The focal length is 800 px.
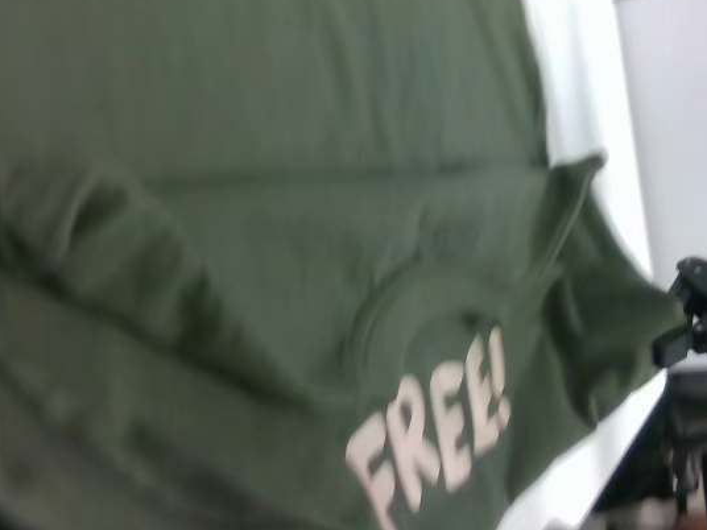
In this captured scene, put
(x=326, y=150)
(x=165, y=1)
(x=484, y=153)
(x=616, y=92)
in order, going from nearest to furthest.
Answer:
(x=165, y=1), (x=326, y=150), (x=484, y=153), (x=616, y=92)

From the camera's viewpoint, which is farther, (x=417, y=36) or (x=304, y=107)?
(x=417, y=36)

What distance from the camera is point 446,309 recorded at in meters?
0.408

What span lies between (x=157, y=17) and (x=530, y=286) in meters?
0.333

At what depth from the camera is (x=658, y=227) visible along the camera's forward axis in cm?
84.2

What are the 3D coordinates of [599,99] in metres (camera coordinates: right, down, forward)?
(0.228, -0.153, 0.756)

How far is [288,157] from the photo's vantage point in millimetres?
310

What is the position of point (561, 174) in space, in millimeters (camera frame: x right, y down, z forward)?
(149, -65, 583)

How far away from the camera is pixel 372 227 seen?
0.351 m

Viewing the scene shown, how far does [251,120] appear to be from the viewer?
0.292m

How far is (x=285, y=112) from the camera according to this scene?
0.310 meters

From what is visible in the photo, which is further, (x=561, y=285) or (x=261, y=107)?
(x=561, y=285)

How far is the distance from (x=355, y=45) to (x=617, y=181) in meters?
0.487

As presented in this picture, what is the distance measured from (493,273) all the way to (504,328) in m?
0.034

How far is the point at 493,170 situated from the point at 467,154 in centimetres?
2.8

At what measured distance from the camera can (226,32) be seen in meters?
0.283

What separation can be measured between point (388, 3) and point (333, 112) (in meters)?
0.088

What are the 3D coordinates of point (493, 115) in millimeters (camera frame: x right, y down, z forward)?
(88, -94, 510)

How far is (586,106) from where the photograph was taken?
71.1cm

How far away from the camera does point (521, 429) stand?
485 millimetres

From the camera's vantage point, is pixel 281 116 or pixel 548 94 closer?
pixel 281 116

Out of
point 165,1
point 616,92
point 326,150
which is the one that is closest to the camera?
point 165,1

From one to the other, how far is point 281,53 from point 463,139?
17.4 centimetres
